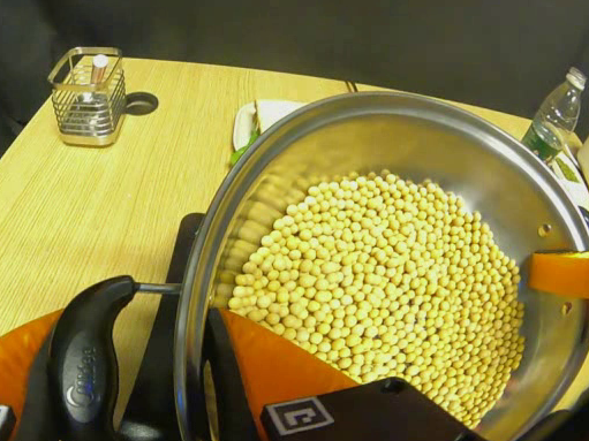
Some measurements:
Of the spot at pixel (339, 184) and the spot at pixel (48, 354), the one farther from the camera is the spot at pixel (339, 184).
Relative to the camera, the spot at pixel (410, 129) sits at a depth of 217mm.
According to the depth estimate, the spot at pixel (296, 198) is 211mm from the camera.
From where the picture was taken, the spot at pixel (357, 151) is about 214mm away.
